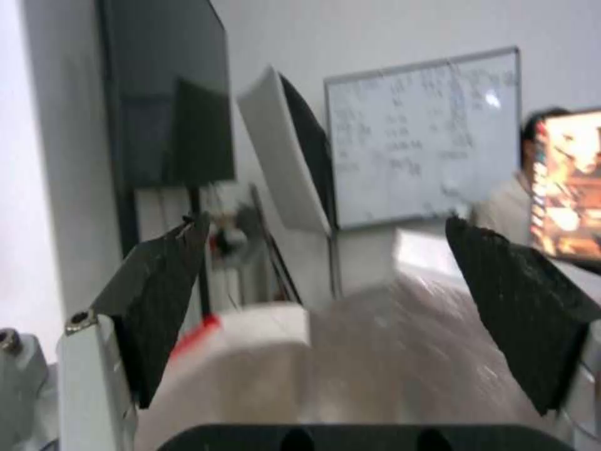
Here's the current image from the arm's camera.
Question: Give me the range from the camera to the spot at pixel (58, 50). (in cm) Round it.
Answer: Around 73 centimeters.

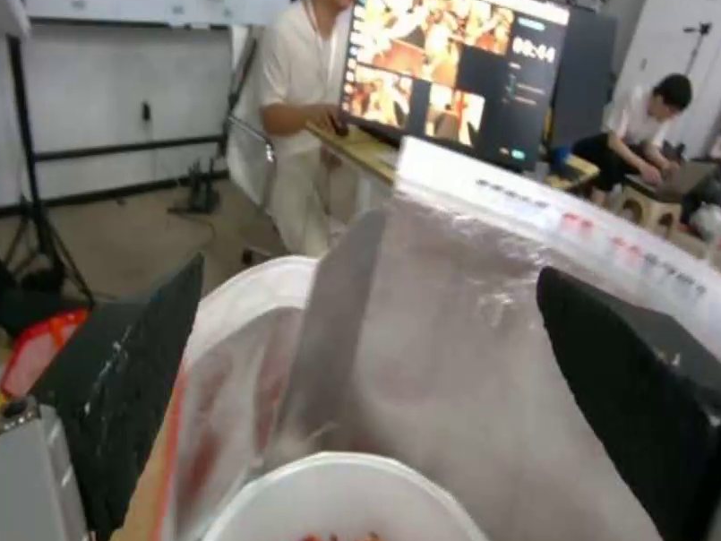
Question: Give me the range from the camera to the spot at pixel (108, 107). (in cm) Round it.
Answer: Around 242 centimeters.

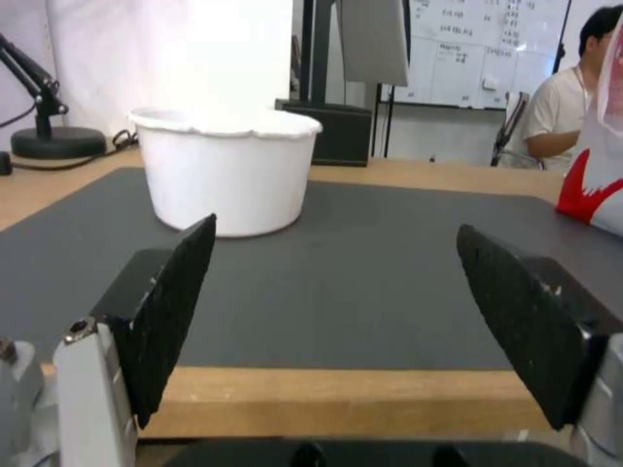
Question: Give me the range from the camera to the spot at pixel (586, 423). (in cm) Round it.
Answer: Around 7 centimeters.

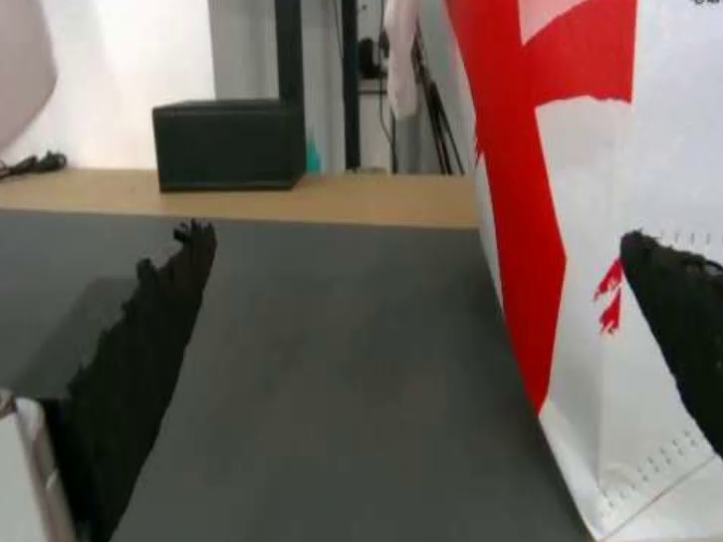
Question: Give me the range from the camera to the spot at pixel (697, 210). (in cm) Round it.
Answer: Around 18 centimeters.

